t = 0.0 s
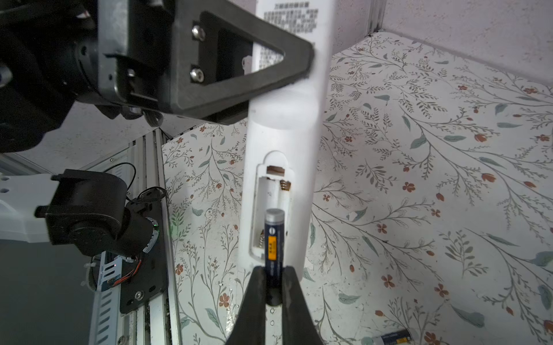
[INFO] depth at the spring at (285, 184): 4.9 inches
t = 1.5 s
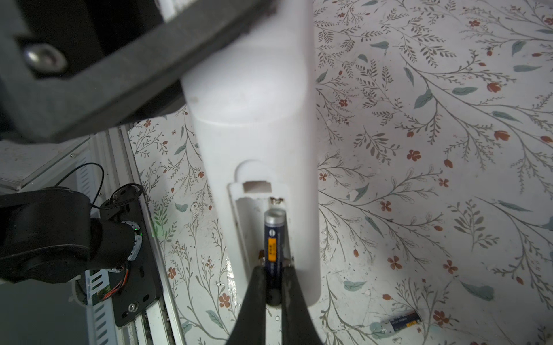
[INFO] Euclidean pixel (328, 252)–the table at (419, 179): 5.8 inches
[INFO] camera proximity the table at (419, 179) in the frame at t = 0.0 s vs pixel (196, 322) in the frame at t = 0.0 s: Pixel (196, 322) in the frame at t = 0.0 s
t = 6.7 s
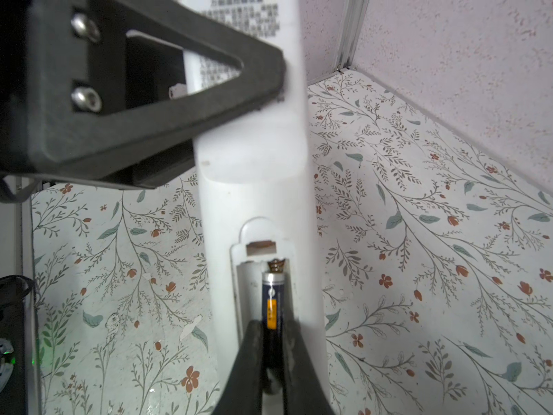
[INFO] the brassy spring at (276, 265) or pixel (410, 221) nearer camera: The brassy spring at (276, 265)
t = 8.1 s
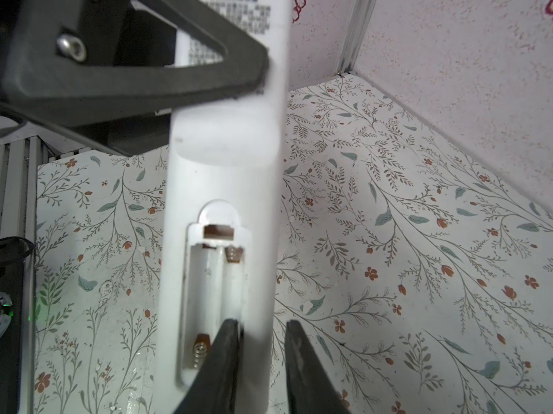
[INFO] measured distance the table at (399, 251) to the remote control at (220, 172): 12.7 inches
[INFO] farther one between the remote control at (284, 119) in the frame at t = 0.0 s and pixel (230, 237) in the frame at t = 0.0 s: Pixel (230, 237) in the frame at t = 0.0 s
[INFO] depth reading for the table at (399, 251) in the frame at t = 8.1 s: 13.3 inches
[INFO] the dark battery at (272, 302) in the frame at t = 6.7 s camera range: 3.5 inches
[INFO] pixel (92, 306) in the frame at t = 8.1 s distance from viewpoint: 10.2 inches
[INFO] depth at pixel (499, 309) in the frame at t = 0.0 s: 8.0 inches
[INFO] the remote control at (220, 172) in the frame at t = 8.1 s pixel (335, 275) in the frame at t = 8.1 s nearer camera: The remote control at (220, 172) in the frame at t = 8.1 s
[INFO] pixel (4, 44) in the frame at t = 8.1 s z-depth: 2.6 inches
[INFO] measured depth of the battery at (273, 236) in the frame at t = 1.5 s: 3.4 inches
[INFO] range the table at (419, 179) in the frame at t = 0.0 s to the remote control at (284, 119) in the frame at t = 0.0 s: 11.4 inches
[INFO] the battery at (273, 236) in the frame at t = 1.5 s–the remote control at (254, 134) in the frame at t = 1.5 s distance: 1.7 inches
